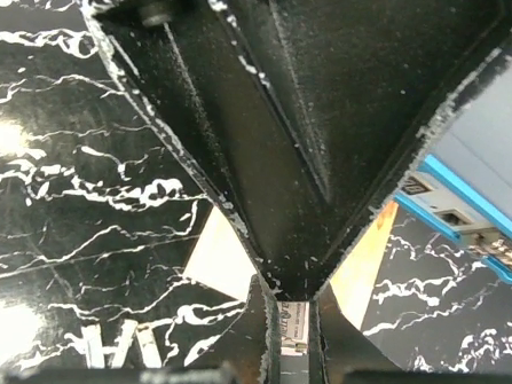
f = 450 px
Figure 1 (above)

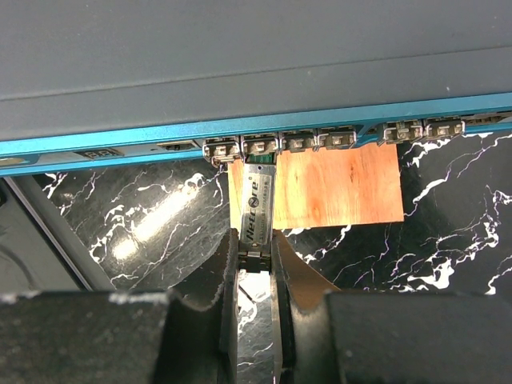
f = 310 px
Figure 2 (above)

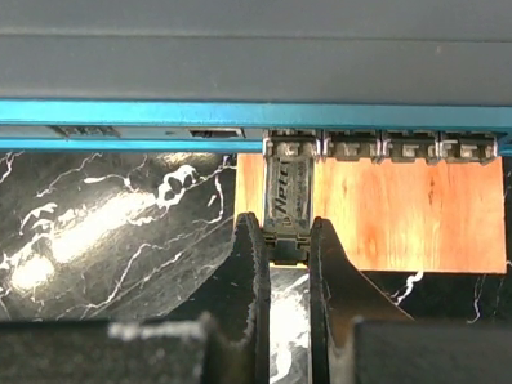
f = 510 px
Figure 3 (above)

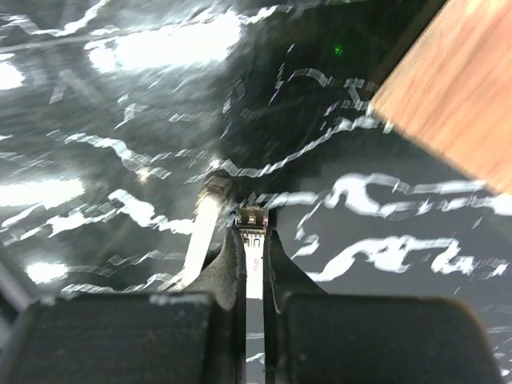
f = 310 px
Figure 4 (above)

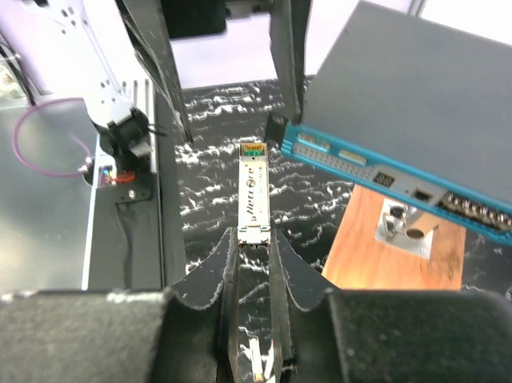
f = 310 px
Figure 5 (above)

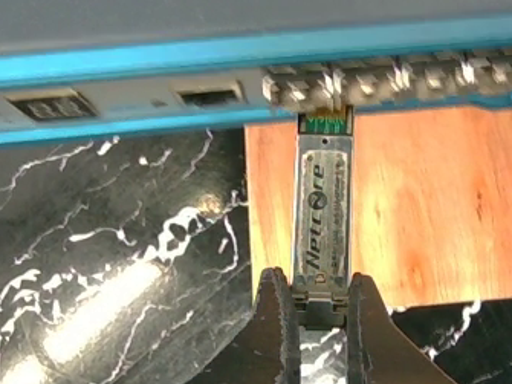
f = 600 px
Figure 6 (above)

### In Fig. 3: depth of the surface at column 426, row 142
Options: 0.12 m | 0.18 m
0.12 m

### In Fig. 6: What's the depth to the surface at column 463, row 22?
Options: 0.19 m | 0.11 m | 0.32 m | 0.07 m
0.11 m

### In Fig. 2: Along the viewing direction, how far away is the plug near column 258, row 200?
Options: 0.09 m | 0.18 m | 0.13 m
0.13 m

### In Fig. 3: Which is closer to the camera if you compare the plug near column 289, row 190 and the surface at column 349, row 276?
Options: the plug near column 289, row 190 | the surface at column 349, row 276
the surface at column 349, row 276

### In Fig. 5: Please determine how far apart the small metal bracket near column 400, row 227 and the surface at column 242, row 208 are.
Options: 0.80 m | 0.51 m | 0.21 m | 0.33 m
0.51 m

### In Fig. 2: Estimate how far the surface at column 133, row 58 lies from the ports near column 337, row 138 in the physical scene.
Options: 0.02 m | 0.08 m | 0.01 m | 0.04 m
0.08 m

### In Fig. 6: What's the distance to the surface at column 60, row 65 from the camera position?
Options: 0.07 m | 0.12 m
0.12 m

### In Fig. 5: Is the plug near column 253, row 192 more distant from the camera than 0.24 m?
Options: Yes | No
No

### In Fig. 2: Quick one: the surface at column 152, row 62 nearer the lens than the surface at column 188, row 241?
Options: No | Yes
Yes

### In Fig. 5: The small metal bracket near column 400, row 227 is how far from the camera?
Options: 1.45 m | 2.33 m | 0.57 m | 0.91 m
0.57 m

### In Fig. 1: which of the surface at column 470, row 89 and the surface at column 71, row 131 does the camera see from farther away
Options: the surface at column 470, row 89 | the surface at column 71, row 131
the surface at column 71, row 131

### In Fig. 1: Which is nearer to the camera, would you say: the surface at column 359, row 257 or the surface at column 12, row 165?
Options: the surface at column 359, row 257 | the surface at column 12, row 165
the surface at column 12, row 165

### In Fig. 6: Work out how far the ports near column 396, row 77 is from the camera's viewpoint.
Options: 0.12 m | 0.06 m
0.12 m

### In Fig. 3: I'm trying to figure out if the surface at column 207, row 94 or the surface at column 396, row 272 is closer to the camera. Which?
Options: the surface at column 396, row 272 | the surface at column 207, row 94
the surface at column 207, row 94

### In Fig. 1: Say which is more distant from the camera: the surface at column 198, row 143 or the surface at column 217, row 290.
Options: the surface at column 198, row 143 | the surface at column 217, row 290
the surface at column 217, row 290

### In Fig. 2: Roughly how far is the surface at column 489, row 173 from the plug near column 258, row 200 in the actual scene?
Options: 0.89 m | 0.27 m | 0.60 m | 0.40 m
0.40 m

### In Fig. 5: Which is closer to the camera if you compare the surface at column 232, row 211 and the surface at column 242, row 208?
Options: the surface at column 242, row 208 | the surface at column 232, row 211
the surface at column 242, row 208

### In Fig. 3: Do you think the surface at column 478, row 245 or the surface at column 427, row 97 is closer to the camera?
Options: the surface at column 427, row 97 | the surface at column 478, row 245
the surface at column 427, row 97

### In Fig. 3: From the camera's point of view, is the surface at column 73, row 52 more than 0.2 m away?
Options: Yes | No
No

